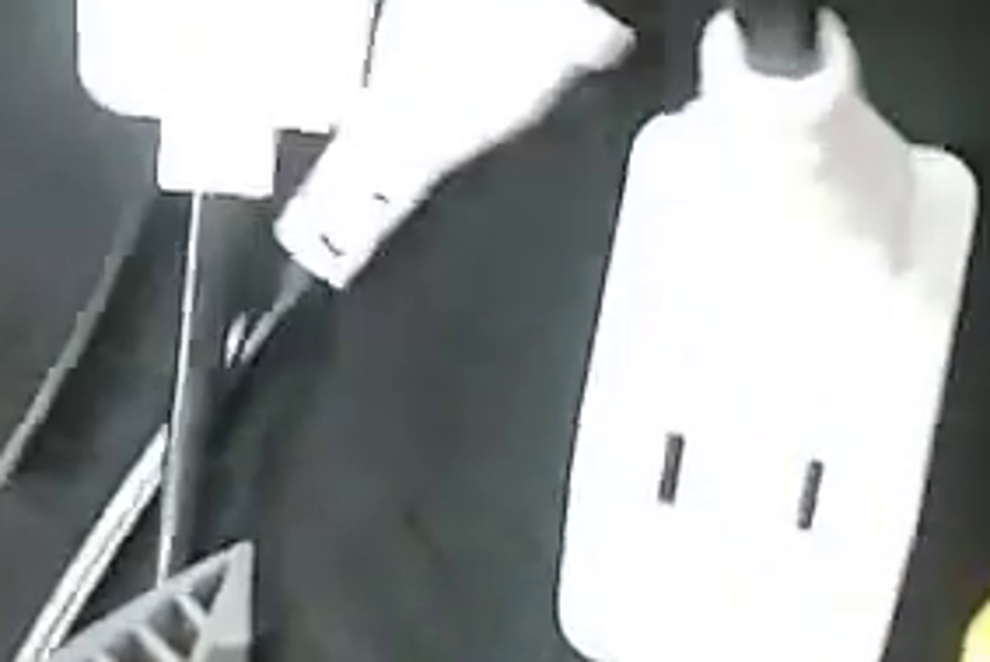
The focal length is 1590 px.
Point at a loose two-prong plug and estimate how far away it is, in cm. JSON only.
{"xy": [474, 54], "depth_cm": 15.9}
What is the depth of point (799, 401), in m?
0.136
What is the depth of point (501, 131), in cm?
16.1
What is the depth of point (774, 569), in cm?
13.8
